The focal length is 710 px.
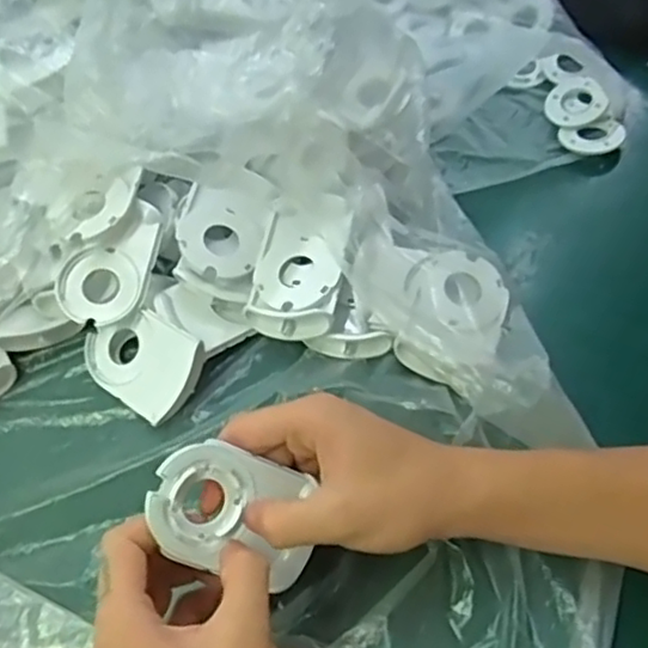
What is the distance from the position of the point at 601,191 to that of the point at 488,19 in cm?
18.2

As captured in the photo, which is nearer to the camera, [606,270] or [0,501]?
[0,501]

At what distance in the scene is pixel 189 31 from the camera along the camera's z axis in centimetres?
50.3

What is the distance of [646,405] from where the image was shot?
42.3 centimetres

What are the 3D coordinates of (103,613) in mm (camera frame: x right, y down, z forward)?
(-90, 119, 292)

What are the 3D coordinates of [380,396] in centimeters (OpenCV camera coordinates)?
(3.2, 4.1, 40.7)

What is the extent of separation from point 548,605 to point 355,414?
0.446 feet

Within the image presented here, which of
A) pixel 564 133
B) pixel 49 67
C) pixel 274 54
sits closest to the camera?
pixel 274 54

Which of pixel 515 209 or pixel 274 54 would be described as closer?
pixel 274 54

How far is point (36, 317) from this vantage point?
0.470 metres

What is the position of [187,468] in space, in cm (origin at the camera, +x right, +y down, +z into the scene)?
(-6.3, 6.6, 32.8)

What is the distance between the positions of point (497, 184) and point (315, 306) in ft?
0.562

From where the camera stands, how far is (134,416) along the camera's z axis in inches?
17.54

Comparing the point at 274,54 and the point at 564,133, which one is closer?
the point at 274,54

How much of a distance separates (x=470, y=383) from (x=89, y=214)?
0.263 meters

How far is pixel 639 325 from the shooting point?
0.439 meters

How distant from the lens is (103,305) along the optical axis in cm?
45.0

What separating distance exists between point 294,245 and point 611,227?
221 mm

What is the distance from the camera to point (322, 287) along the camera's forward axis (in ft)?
1.421

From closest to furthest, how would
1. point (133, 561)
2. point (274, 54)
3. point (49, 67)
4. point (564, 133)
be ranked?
point (133, 561)
point (274, 54)
point (49, 67)
point (564, 133)

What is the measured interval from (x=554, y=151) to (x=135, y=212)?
29.6cm

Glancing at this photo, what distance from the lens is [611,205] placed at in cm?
49.8

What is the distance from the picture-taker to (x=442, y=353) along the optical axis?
0.393 meters
